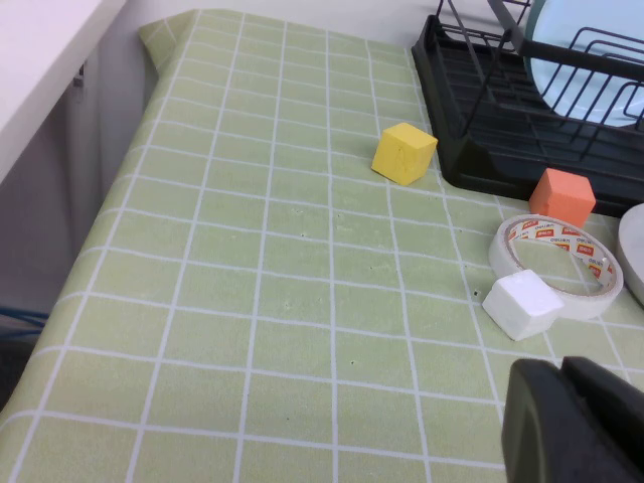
Q: Would you need to subtract from the white cube at <521, 304>'s x-coordinate to reach the centre's x?
A: Yes.
Q: Panning which way, right or left, would carry the rack at <497, 131> out of view before it ever reaches the centre?
A: Left.
